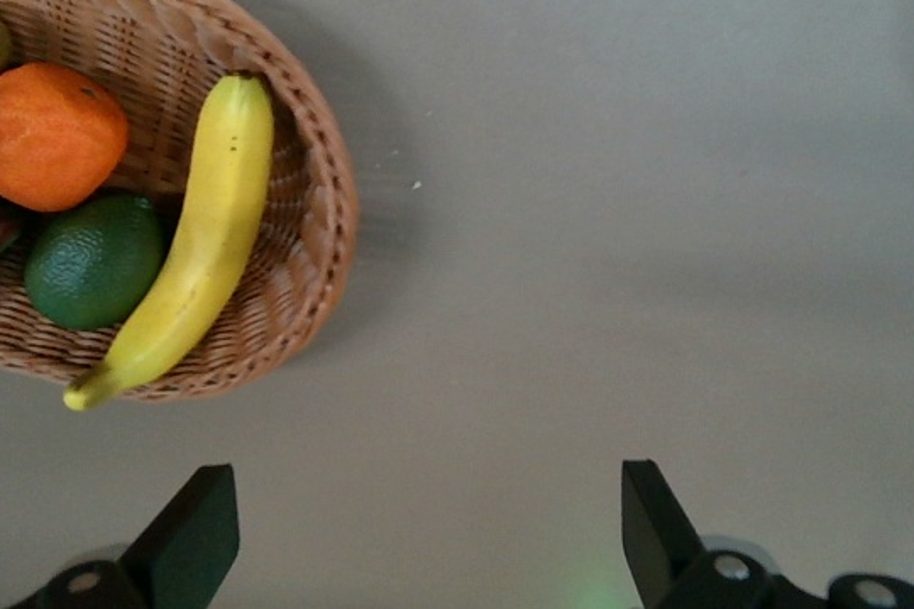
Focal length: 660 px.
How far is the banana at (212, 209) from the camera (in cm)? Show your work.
Real span ≈ 17.9 cm
Opposite edges: (126, 389), (268, 93)
Span in pixels = √((268 - 126)² + (389 - 93)²) = 328 px
Distance from the camera = focal length × real span / span in pixels = 660 × 17.9 / 328 = 36.0 cm
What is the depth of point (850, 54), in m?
0.406
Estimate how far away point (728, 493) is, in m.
0.524
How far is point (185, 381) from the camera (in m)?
0.381
